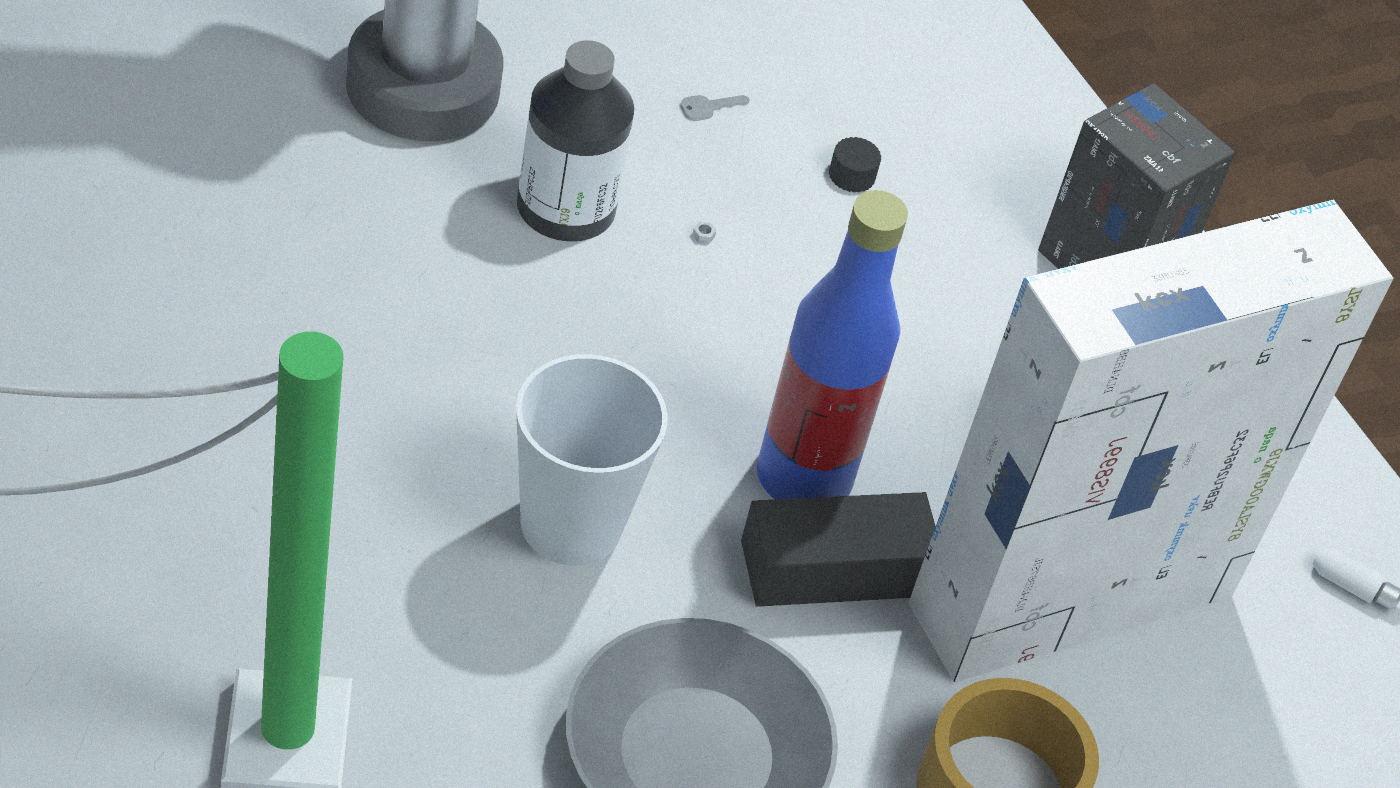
(1) How much distance separates the camera from the cap seen at 855,164?
Solution: 5.9 feet.
(2) How far away does the cup seen at 584,432 sit from the point where this was shot?
Solution: It's roughly 5.2 feet from the lens.
(3) What's the camera's distance to the spot at pixel 445,568?
Solution: It's about 5.2 feet away.
(4) What is the distance between the plug seen at 1356,577 and the box seen at 1135,180, measured point to point?
Solution: Straight line: 0.9 feet.
